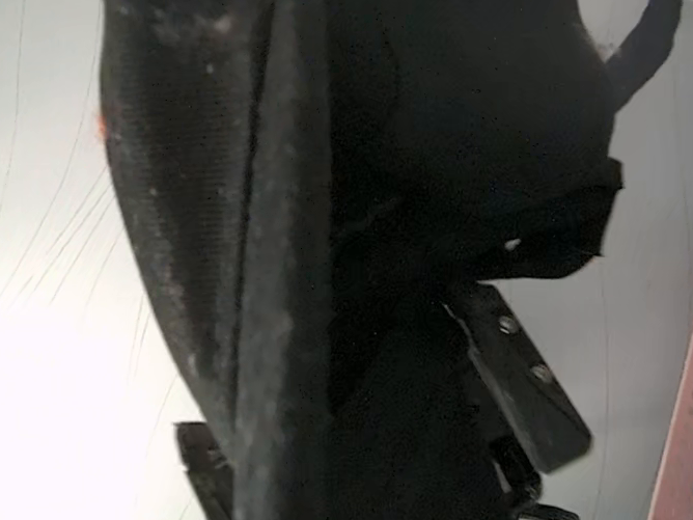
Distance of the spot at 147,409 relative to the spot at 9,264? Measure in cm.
Roughly 21.3 centimeters

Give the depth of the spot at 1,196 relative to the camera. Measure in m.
Roughly 0.734 meters

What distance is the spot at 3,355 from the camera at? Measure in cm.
Roughly 72.5 centimeters

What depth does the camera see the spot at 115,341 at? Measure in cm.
Roughly 73.8 centimeters

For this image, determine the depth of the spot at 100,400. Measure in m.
Roughly 0.733 meters

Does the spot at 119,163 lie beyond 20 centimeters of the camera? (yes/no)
No

